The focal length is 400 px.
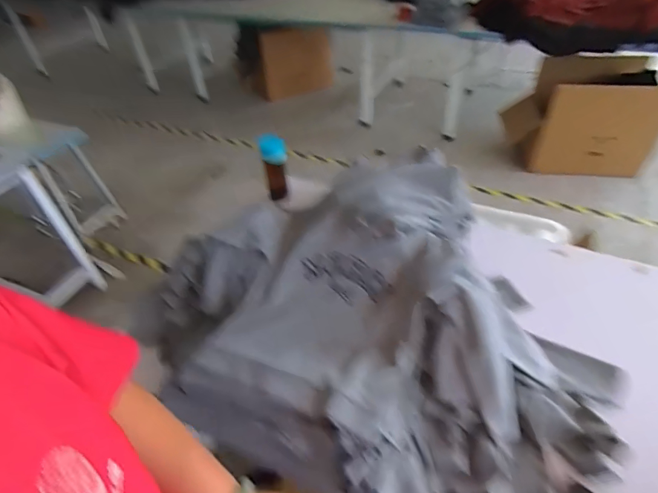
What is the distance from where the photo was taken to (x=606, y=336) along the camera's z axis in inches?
42.90

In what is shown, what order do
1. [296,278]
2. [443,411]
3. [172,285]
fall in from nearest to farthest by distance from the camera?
1. [443,411]
2. [296,278]
3. [172,285]

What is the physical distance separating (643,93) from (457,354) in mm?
2310

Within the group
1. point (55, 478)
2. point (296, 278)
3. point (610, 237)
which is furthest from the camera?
point (610, 237)

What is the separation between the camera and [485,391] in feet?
2.287

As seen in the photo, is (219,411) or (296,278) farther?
(296,278)

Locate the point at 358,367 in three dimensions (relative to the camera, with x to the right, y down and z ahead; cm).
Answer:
(5.1, 21.0, 69.1)

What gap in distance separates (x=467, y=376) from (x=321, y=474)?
297mm

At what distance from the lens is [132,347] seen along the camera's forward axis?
42.3cm

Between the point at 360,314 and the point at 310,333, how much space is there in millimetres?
104

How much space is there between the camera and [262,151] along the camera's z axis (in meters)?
1.225

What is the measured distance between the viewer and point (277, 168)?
1.265 meters

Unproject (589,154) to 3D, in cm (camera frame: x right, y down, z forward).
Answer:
(159.0, -55.8, 243.2)

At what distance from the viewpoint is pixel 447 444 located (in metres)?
0.682

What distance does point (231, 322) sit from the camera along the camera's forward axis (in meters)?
0.806

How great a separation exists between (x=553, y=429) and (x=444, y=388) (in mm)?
208

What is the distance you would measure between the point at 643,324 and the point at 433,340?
0.715 m

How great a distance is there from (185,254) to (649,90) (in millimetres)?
2555

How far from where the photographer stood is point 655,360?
1035mm

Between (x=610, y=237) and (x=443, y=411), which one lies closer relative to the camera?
(x=443, y=411)

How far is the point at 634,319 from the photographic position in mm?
1051

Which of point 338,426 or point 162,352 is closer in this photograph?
point 338,426

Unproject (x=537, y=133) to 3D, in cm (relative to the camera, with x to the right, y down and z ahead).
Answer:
(132.4, -72.0, 253.6)
